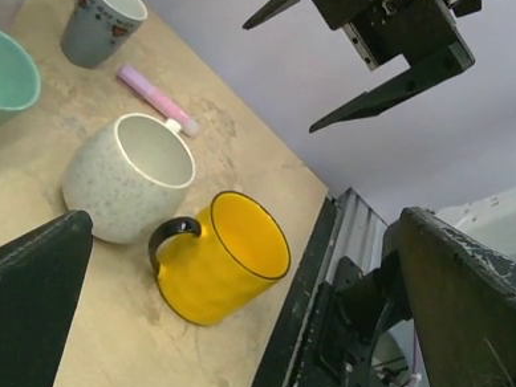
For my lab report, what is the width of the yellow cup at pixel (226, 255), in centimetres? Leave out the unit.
11.6
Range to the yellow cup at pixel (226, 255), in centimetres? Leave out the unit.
39.7
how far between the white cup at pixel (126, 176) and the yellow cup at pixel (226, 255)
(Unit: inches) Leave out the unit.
3.8
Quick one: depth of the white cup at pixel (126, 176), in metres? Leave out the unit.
0.383
